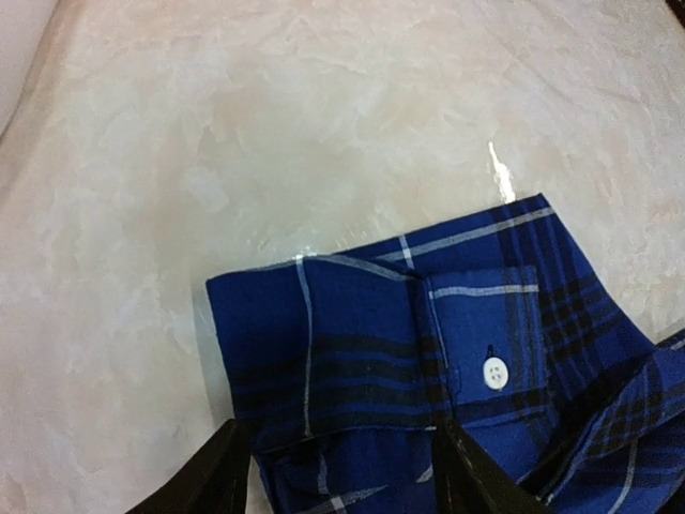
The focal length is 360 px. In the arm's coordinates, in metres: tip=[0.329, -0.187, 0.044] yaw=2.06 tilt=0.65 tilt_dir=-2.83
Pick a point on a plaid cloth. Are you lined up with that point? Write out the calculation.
Plaid cloth: pixel (358, 345)
Where the gripper would land, going straight down: (340, 438)
Gap right in the picture: about 0.007 m
Gap up in the picture: about 0.027 m
Picture right, in the arm's axes = (cos(yaw), sin(yaw)) = (cos(2.06), sin(2.06)) = (-0.470, 0.883)
Picture up, in the arm's axes = (-sin(yaw), cos(yaw)) = (-0.883, -0.470)
Move = gap right * picture right + gap up * picture up = 0.007 * (-0.470, 0.883) + 0.027 * (-0.883, -0.470) = (-0.027, -0.007) m
New position = tip + move = (0.329, -0.187) + (-0.027, -0.007) = (0.302, -0.194) m
Distance to move = sqrt((-0.027)^2 + (-0.007)^2) = 0.028 m
Lined up (within 0.02 m)? 0.028 >= 0.02, so no
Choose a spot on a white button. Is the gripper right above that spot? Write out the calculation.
White button: pixel (496, 372)
Where the gripper would land, going straight down: (340, 438)
Gap right in the picture: about 0.062 m
Gap up in the picture: about 0.014 m
Picture right, in the arm's axes = (cos(yaw), sin(yaw)) = (cos(2.06), sin(2.06)) = (-0.470, 0.883)
Picture up, in the arm's axes = (-sin(yaw), cos(yaw)) = (-0.883, -0.470)
Move = gap right * picture right + gap up * picture up = 0.062 * (-0.470, 0.883) + 0.014 * (-0.883, -0.470) = (-0.042, 0.048) m
New position = tip + move = (0.329, -0.187) + (-0.042, 0.048) = (0.287, -0.139) m
Distance to move = sqrt((-0.042)^2 + 0.048^2) = 0.064 m
Lined up (within 0.02 m)? 0.064 >= 0.02, so no
